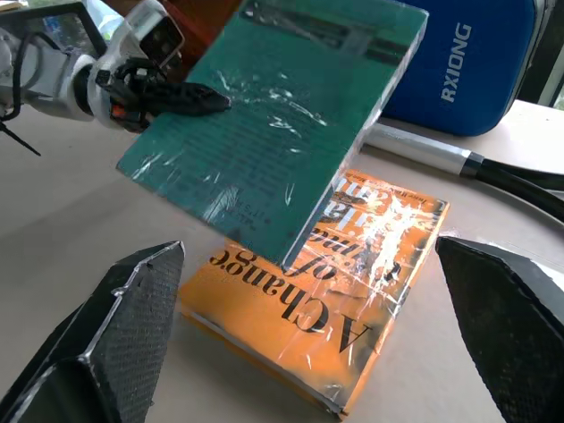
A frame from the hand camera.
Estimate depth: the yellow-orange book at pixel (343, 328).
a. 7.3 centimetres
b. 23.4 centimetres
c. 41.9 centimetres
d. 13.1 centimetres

b. 23.4 centimetres

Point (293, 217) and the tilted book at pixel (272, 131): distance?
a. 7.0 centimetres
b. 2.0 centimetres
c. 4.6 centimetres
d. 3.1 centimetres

a. 7.0 centimetres

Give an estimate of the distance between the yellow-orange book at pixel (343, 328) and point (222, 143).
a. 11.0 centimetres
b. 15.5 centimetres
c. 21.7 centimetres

b. 15.5 centimetres

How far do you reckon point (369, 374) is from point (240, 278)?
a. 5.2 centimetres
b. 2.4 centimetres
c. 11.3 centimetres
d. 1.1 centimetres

c. 11.3 centimetres

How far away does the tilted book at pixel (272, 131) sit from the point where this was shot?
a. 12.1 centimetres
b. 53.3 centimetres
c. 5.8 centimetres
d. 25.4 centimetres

d. 25.4 centimetres

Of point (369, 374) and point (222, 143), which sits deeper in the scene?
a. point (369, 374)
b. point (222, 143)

b. point (222, 143)

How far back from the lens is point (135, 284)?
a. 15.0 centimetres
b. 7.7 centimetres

b. 7.7 centimetres

